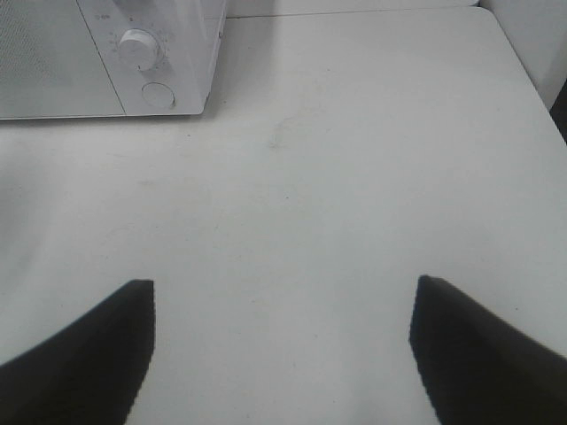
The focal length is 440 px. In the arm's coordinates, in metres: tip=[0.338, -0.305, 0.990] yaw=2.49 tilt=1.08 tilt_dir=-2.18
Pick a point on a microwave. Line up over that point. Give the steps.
Microwave: at (80, 57)
Spot straight below the gripper: below the image
Error right in the image: about -0.213 m
Error up in the image: about 0.358 m
Image right, in the arm's axes = (cos(yaw), sin(yaw)) = (cos(2.49), sin(2.49)) = (-0.795, 0.606)
Image up, in the arm's axes = (-sin(yaw), cos(yaw)) = (-0.606, -0.795)
Move = error right * image right + error up * image up = -0.213 * (-0.795, 0.606) + 0.358 * (-0.606, -0.795) = (-0.048, -0.414) m
Target = tip + move = (0.338, -0.305) + (-0.048, -0.414) = (0.290, -0.719) m
Length of the move = sqrt((-0.048)^2 + (-0.414)^2) = 0.417 m
Lined up to begin with (within 0.02 m)? 0.417 >= 0.02, so no
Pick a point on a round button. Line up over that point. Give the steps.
Round button: at (138, 48)
Spot straight below the gripper: below the image
Error right in the image: about -0.142 m
Error up in the image: about 0.338 m
Image right, in the arm's axes = (cos(yaw), sin(yaw)) = (cos(2.49), sin(2.49)) = (-0.795, 0.606)
Image up, in the arm's axes = (-sin(yaw), cos(yaw)) = (-0.606, -0.795)
Move = error right * image right + error up * image up = -0.142 * (-0.795, 0.606) + 0.338 * (-0.606, -0.795) = (-0.092, -0.355) m
Target = tip + move = (0.338, -0.305) + (-0.092, -0.355) = (0.246, -0.660) m
Length of the move = sqrt((-0.092)^2 + (-0.355)^2) = 0.367 m
Lined up to begin with (within 0.02 m)? 0.367 >= 0.02, so no
